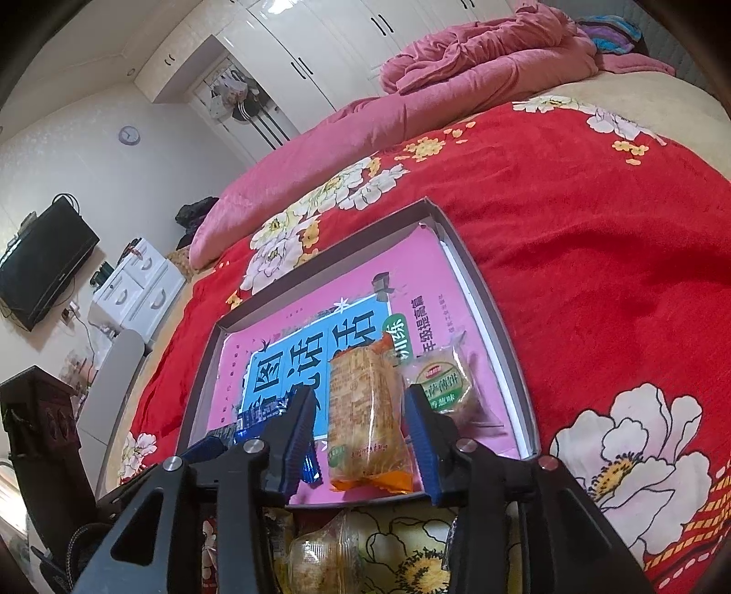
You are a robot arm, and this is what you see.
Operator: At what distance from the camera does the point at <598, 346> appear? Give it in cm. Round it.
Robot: 11
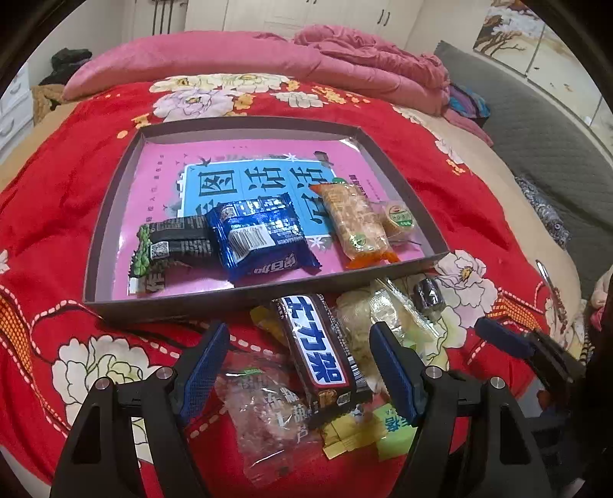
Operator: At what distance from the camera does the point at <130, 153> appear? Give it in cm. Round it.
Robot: 19
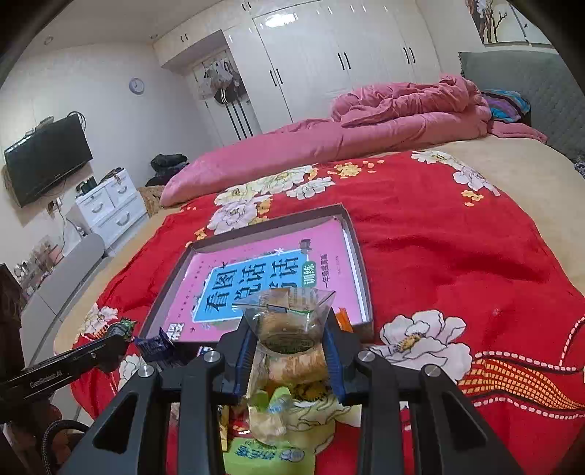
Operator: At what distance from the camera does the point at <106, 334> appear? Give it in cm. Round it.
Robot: 15
